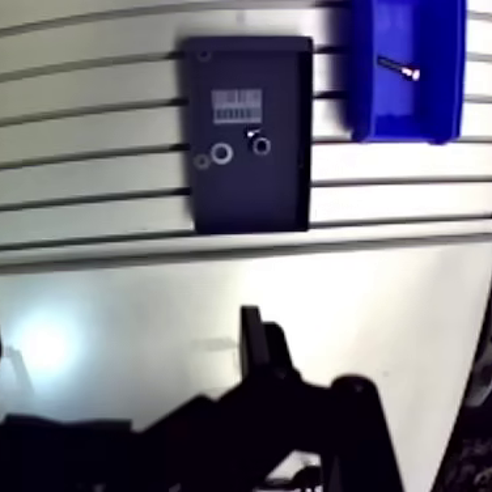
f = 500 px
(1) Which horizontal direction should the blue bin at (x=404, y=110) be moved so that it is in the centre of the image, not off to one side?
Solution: left
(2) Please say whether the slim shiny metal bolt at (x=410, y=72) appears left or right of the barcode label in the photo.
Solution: right
